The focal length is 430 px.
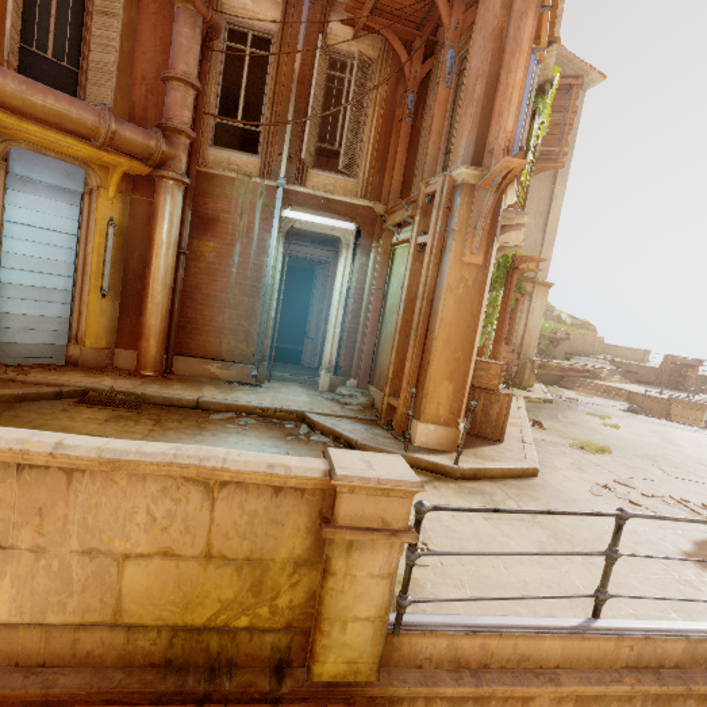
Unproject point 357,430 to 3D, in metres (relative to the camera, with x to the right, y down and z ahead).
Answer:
(0.07, 1.37, 7.63)

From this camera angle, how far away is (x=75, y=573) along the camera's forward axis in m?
2.68

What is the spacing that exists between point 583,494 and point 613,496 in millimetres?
539

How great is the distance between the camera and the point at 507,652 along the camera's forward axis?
3.31 m

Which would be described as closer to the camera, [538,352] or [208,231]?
[208,231]

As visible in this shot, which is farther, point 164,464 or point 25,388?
point 25,388

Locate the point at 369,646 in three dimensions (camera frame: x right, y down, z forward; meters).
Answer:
(0.11, 2.04, 2.99)

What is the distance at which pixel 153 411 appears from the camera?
7323mm

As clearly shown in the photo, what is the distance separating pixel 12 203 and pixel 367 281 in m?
6.94

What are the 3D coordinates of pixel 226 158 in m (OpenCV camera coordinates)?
(-2.81, -4.30, 9.60)

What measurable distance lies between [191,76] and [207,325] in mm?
4897

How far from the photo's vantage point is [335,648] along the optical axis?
116 inches

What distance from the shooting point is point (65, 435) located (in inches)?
108

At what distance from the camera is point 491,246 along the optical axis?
7016 mm

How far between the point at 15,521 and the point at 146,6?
1009 centimetres

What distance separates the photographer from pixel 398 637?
3.13 m

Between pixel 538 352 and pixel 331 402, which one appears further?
pixel 538 352

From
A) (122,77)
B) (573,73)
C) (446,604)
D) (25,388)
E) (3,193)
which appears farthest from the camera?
(573,73)

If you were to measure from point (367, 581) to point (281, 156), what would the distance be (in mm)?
9028

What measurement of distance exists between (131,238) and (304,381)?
507 cm

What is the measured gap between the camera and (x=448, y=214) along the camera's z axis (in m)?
7.11

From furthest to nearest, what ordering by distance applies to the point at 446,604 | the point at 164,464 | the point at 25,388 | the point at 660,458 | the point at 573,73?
the point at 573,73
the point at 660,458
the point at 25,388
the point at 446,604
the point at 164,464

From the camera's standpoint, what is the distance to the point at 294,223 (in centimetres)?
1002
